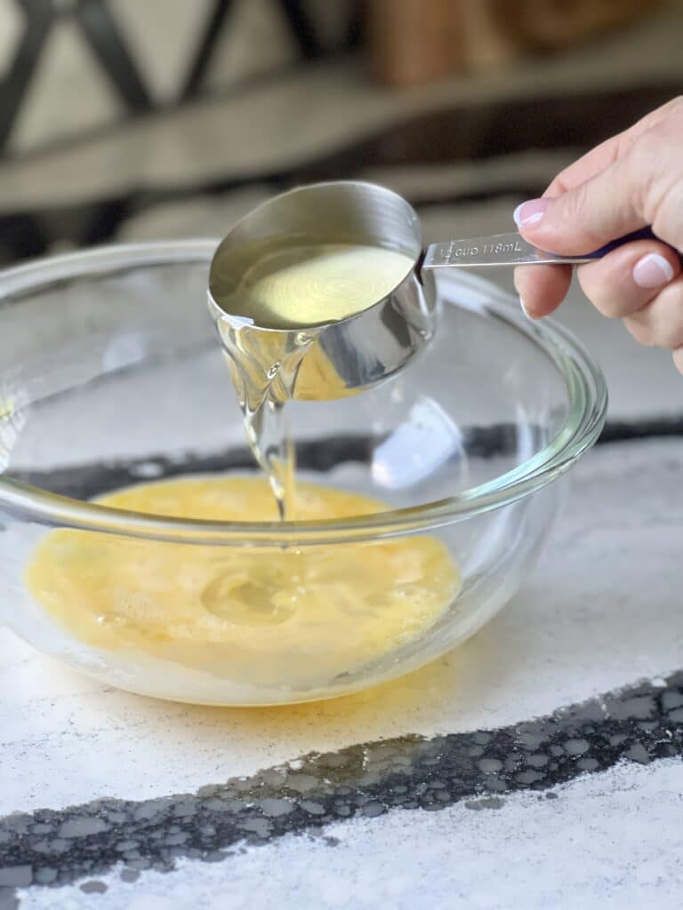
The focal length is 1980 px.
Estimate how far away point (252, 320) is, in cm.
65.4
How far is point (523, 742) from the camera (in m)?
0.623
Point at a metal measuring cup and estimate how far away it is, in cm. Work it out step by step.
Pixel: (380, 323)
Edge pixels: (209, 304), (653, 235)
Apparent size = √((653 - 209)² + (304 - 235)²) = 449 px
Physical size ≈ 15.0 cm
Depth = focal length × physical size / apparent size = 1980 × 15.0 / 449 = 66.1 cm
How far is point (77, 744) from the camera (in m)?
0.619
